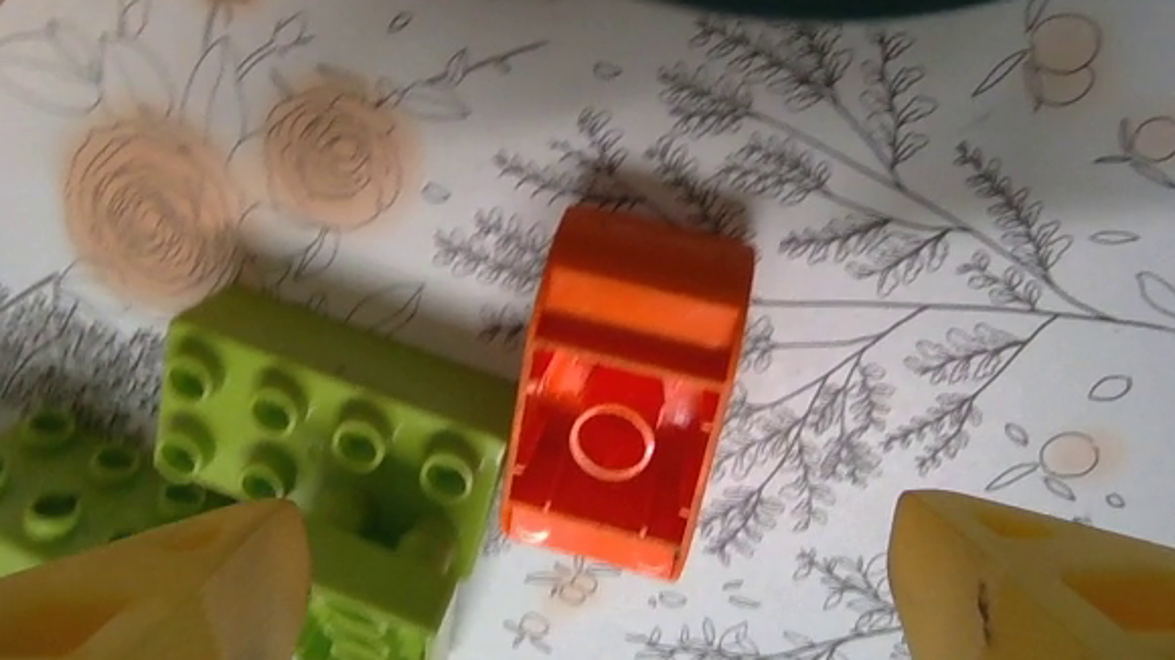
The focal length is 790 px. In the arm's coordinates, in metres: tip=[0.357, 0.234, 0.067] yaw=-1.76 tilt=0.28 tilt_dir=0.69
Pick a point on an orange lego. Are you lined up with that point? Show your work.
Orange lego: at (645, 300)
Going straight down, the gripper lands at: (639, 407)
Offset right in the image ≈ 0.001 m
Offset up in the image ≈ 0.017 m
Image right, in the arm's axes = (cos(yaw), sin(yaw)) = (cos(-1.76), sin(-1.76)) = (-0.188, -0.982)
Image up, in the arm's axes = (-sin(yaw), cos(yaw)) = (0.982, -0.188)
Move = offset right × image right + offset up × image up = 0.001 × (-0.188, -0.982) + 0.017 × (0.982, -0.188) = (0.017, -0.004) m
Target = tip + move = (0.357, 0.234) + (0.017, -0.004) = (0.374, 0.230) m
Length of the move = √(0.017² + (-0.004)²) = 0.017 m
Lined up (within 0.02 m)? 0.017 < 0.02, so yes
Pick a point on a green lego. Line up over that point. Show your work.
Green lego: at (45, 492)
Going straight down, the gripper lands at: (639, 407)
Offset right in the image ≈ -0.115 m
Offset up in the image ≈ -0.028 m
Image right, in the arm's axes = (cos(yaw), sin(yaw)) = (cos(-1.76), sin(-1.76)) = (-0.188, -0.982)
Image up, in the arm's axes = (-sin(yaw), cos(yaw)) = (0.982, -0.188)
Move = offset right × image right + offset up × image up = -0.115 × (-0.188, -0.982) + (-0.028) × (0.982, -0.188) = (-0.006, 0.118) m
Target = tip + move = (0.357, 0.234) + (-0.006, 0.118) = (0.351, 0.352) m
Length of the move = √((-0.006)² + 0.118²) = 0.118 m
Already lined up (within 0.02 m)? 0.118 ≥ 0.02, so no
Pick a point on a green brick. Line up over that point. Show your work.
Green brick: at (315, 411)
Going straight down, the gripper lands at: (639, 407)
Offset right in the image ≈ -0.056 m
Offset up in the image ≈ -0.007 m
Image right, in the arm's axes = (cos(yaw), sin(yaw)) = (cos(-1.76), sin(-1.76)) = (-0.188, -0.982)
Image up, in the arm's axes = (-sin(yaw), cos(yaw)) = (0.982, -0.188)
Move = offset right × image right + offset up × image up = -0.056 × (-0.188, -0.982) + (-0.007) × (0.982, -0.188) = (0.004, 0.056) m
Target = tip + move = (0.357, 0.234) + (0.004, 0.056) = (0.361, 0.290) m
Length of the move = √(0.004² + 0.056²) = 0.056 m
Already lined up (within 0.02 m)? 0.056 ≥ 0.02, so no
